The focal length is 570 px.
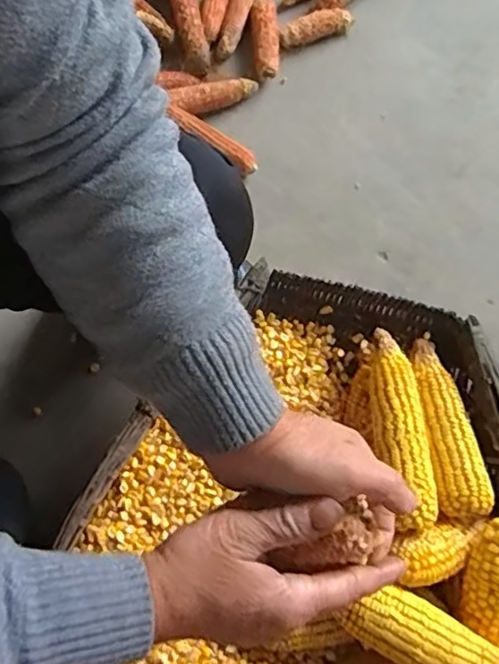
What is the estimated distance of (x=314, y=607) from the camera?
322mm

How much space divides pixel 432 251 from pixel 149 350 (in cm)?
57.8

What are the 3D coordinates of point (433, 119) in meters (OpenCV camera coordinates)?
(0.261, -0.314, 0.815)

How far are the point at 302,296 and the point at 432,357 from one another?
0.512 feet

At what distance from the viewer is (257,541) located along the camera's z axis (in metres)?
0.312

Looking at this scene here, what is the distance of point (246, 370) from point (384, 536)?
129 millimetres

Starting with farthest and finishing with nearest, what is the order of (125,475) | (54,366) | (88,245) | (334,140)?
(334,140) > (54,366) > (125,475) > (88,245)

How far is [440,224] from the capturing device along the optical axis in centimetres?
79.1

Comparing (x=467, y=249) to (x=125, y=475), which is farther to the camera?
(x=467, y=249)

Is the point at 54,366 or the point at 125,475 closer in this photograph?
the point at 125,475

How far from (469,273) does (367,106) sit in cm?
27.5

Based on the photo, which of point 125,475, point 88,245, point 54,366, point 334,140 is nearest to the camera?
point 88,245

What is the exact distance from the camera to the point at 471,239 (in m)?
0.791

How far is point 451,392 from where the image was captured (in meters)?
0.645

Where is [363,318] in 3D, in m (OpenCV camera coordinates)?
(0.130, -0.025, 0.693)

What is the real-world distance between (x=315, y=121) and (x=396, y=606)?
0.595 m

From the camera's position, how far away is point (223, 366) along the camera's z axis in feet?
0.996

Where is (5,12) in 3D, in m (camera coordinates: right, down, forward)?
(-0.089, -0.118, 0.187)

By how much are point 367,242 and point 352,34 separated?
325mm

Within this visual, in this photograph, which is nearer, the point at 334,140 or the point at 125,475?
the point at 125,475

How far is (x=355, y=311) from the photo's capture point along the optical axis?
2.235 feet

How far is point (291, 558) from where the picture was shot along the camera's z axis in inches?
13.17

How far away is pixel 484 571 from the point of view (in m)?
0.594
